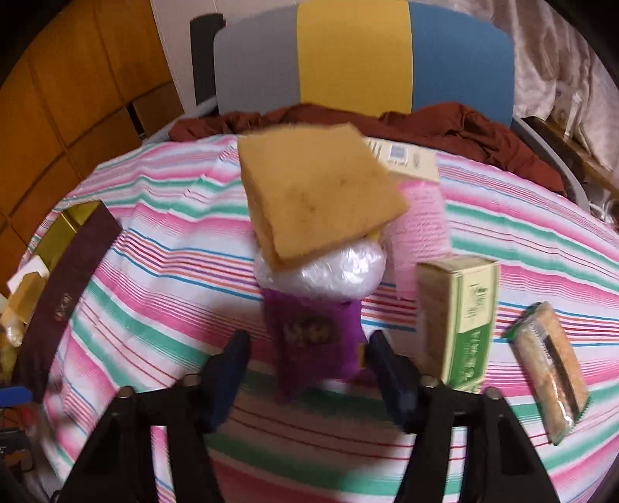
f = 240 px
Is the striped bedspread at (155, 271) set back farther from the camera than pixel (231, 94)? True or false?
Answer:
false
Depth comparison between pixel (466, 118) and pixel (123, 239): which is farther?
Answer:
pixel (466, 118)
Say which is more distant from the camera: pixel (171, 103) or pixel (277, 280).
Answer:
pixel (171, 103)
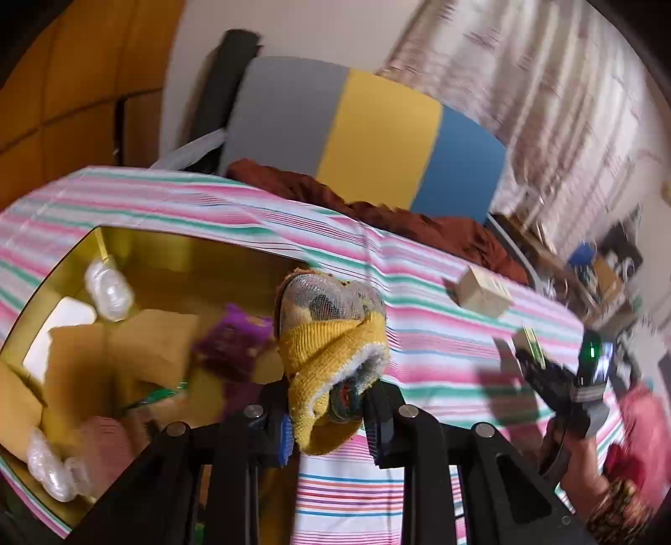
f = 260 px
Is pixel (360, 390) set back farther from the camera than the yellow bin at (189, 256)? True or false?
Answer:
false
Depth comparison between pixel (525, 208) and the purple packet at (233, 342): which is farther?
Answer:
pixel (525, 208)
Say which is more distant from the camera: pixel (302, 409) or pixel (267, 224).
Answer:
pixel (267, 224)
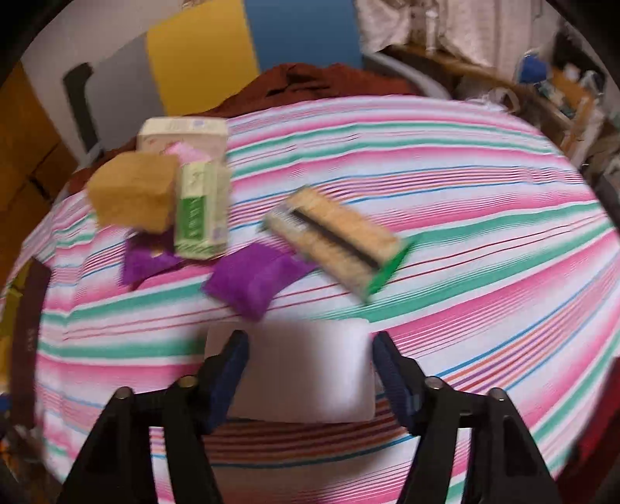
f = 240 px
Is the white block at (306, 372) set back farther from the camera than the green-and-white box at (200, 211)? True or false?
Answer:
false
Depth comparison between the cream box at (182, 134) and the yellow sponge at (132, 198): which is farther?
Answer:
the cream box
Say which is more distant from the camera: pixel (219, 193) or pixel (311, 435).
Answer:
pixel (219, 193)
